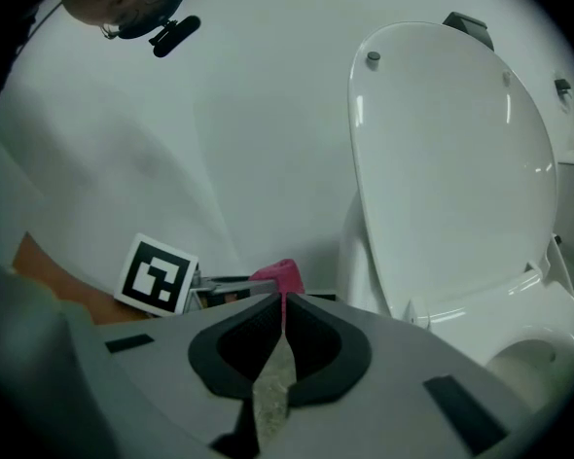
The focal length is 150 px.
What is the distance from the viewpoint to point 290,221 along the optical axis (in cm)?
54.5

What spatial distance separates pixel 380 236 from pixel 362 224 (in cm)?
2.3

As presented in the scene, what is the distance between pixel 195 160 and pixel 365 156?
0.612 metres

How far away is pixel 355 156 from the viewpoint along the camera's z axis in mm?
124

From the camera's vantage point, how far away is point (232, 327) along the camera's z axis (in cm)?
6.2

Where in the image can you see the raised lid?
(442, 163)

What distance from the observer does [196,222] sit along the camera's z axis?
0.499m

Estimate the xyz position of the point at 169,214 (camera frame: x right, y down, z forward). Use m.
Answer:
(-0.381, -0.047, 0.402)

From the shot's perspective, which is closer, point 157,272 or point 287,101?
point 157,272

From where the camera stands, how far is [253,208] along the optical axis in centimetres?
56.5

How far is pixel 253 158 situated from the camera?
1.596 ft

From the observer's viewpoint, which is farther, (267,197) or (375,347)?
(267,197)

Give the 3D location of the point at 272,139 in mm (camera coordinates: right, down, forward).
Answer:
(-47, -300, 442)

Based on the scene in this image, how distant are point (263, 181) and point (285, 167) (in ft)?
0.317

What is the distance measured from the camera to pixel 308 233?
21.52 inches

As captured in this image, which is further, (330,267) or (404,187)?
(330,267)

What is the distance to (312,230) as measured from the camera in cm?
53.8

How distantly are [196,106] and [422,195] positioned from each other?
0.776 meters

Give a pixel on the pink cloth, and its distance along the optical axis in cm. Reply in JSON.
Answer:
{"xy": [277, 274], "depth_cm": 22.8}
